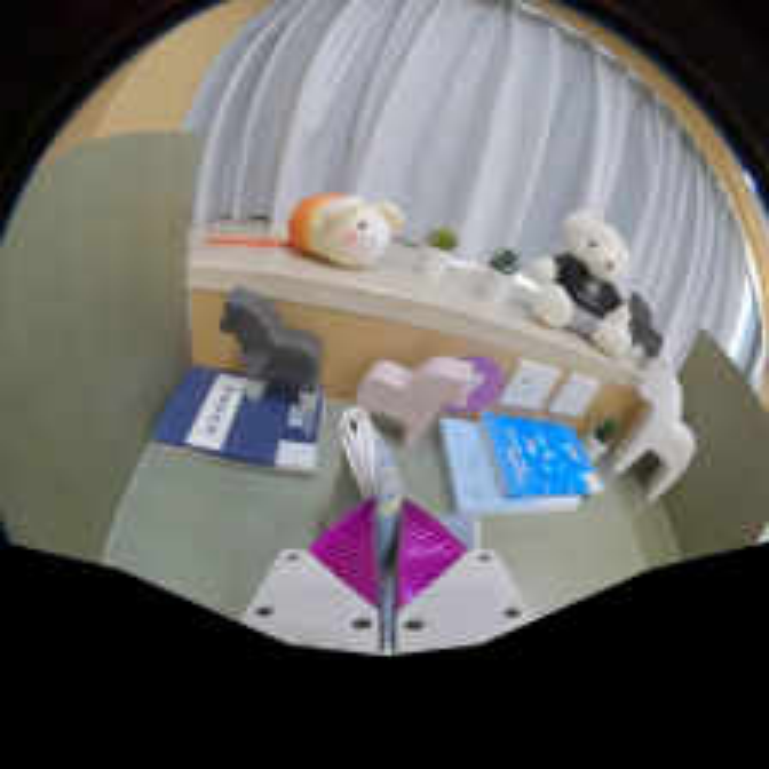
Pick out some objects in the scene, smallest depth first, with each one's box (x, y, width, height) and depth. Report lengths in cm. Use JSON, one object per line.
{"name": "dark gray horse figurine", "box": [220, 288, 103, 127], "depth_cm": 35.0}
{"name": "blue book", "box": [151, 367, 175, 107], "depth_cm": 35.6}
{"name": "orange and white plush toy", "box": [209, 192, 196, 76], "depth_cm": 37.4}
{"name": "light blue book", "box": [439, 419, 141, 96], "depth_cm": 39.2}
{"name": "pink horse figurine", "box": [357, 357, 117, 93], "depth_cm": 39.3}
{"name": "blue book", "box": [481, 412, 123, 86], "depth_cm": 44.8}
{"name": "white teddy bear", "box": [529, 209, 103, 148], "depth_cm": 45.2}
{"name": "small potted plant", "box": [477, 247, 41, 59], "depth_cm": 45.6}
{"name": "purple round object", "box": [443, 357, 62, 58], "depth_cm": 46.8}
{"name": "white wall socket", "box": [501, 360, 59, 49], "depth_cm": 46.8}
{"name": "small potted plant", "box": [419, 227, 41, 55], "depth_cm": 47.8}
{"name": "white wall socket", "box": [549, 374, 52, 41], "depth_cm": 48.5}
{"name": "small potted plant", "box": [584, 415, 34, 45], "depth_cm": 50.3}

